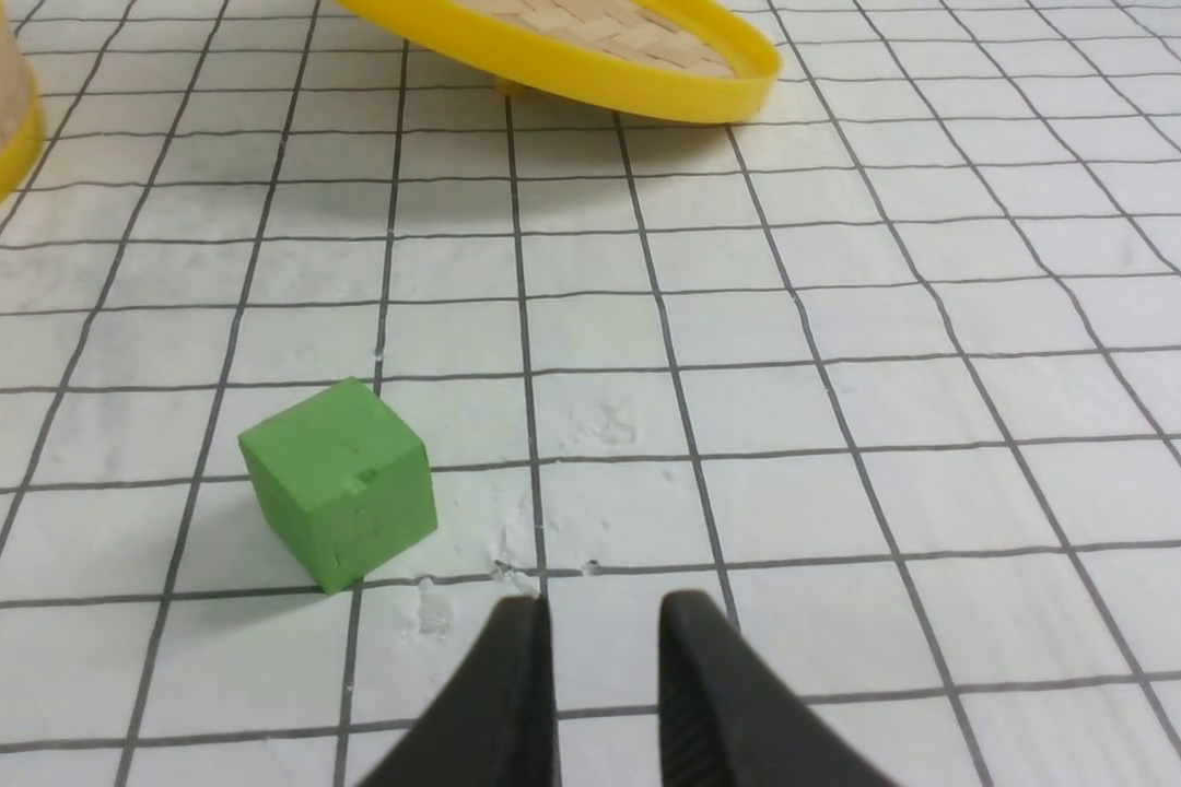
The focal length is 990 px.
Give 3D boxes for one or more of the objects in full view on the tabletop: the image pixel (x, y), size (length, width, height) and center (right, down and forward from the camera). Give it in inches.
green cube: [340, 479], [1.4, 1.3, 1.4], [-2.5, 1.0, 9.9] in

